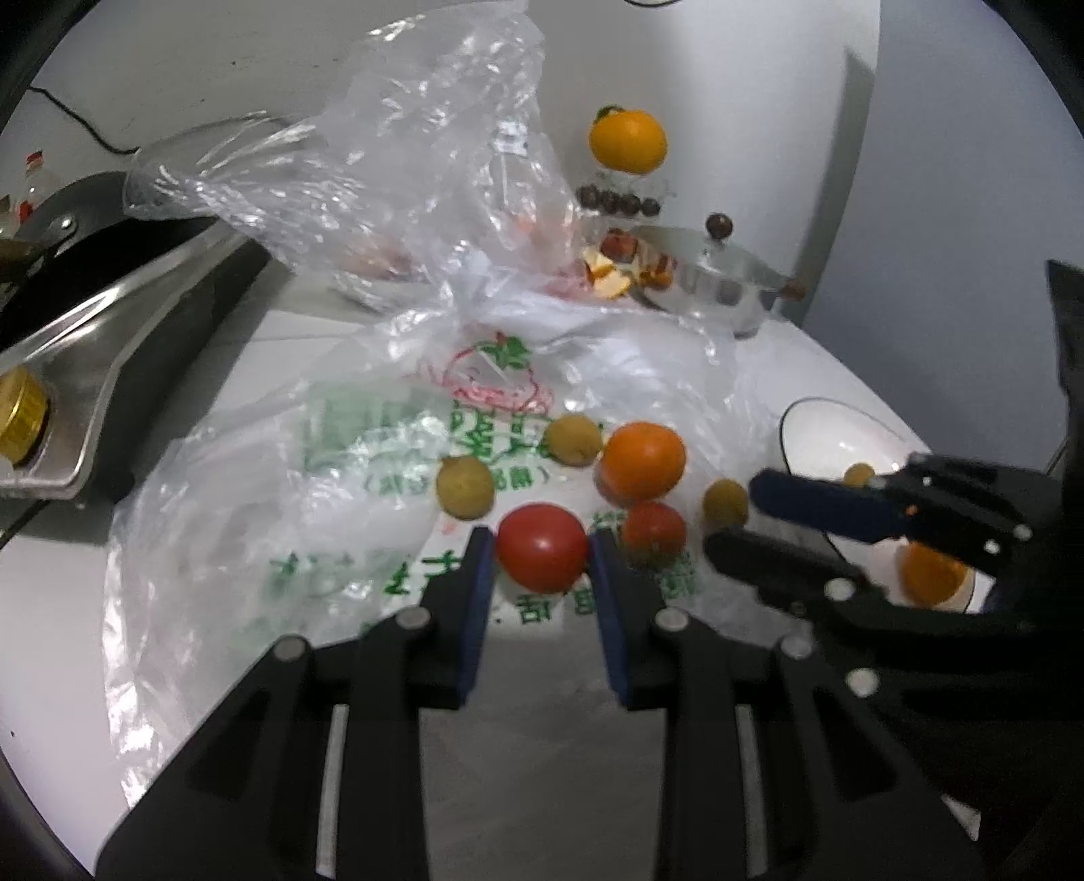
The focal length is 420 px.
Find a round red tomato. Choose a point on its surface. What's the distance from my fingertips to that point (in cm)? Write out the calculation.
Where the fingertips would meet: pixel (537, 546), depth ≈ 13.1 cm
Round red tomato: pixel (543, 547), depth ≈ 11.0 cm
Ahead = object depth − fingertip depth = 11.0 − 13.1 = -2.1 cm
Right of the fingertips ≈ 0.1 cm
Down from the fingertips ≈ -0.5 cm
Total distance = √(ahead² + right² + down²) = √((-2.1)² + 0.1² + (-0.5)²) = 2.2 cm
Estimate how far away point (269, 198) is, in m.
0.23
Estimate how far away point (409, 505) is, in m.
0.17
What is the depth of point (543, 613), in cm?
14.5
